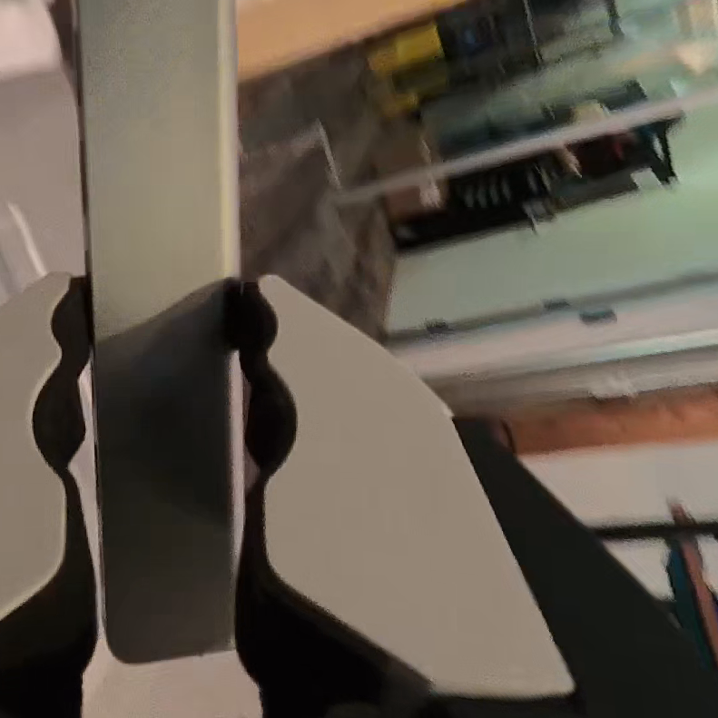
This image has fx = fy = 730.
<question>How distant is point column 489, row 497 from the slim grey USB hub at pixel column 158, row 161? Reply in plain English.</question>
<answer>Measured point to point, the slim grey USB hub at pixel column 158, row 161 and point column 489, row 497 are 74 mm apart.</answer>
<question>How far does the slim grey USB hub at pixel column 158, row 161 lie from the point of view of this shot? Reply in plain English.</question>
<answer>The estimated depth of the slim grey USB hub at pixel column 158, row 161 from the camera is 118 mm.</answer>
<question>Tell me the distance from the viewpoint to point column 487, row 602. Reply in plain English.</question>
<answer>The estimated depth of point column 487, row 602 from the camera is 77 mm.</answer>
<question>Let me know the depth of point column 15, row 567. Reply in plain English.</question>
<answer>Judging by eye, point column 15, row 567 is 68 mm from the camera.</answer>
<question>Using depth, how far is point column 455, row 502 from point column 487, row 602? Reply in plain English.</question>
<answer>The estimated distance from point column 487, row 602 to point column 455, row 502 is 13 mm.</answer>
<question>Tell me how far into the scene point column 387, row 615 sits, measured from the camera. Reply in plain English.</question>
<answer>Seen from the camera, point column 387, row 615 lies at a depth of 73 mm.</answer>
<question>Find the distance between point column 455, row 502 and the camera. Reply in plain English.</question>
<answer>The estimated depth of point column 455, row 502 from the camera is 87 mm.</answer>
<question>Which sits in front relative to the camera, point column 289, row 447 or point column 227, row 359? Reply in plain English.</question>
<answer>Of point column 289, row 447 and point column 227, row 359, the camera is closer to point column 289, row 447.</answer>
